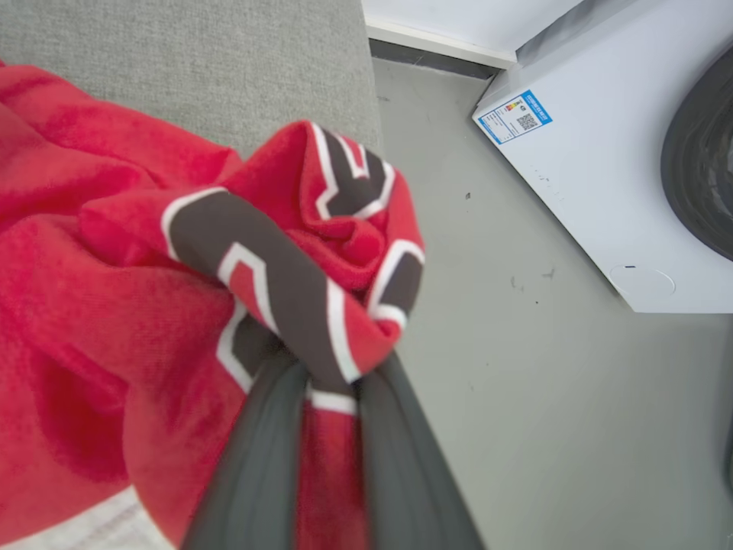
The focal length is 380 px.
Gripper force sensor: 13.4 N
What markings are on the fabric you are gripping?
It has bold dark shapes outlined in white, like large lettering.

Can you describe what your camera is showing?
My gripper is holding a bunched-up red cloth with dark and white markings beside a grey fabric surface, with a white machine that looks like a front-loading washer standing on a grey floor.

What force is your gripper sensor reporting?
13.4 N

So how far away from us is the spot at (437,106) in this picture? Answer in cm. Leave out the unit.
79.4

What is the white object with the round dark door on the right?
It looks like a front-loading washing machine.

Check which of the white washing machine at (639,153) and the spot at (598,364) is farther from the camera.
spot at (598,364)

